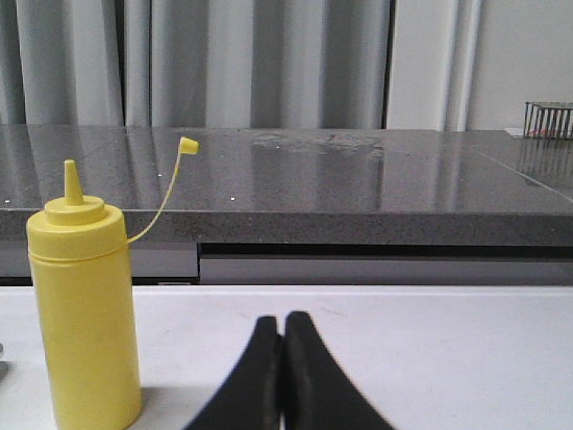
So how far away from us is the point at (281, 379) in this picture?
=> 3.4 in
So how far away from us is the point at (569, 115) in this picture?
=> 40.8 in
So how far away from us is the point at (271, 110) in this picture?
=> 48.0 in
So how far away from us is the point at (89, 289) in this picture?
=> 13.1 in
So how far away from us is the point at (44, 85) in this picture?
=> 45.6 in
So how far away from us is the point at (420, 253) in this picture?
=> 24.9 in
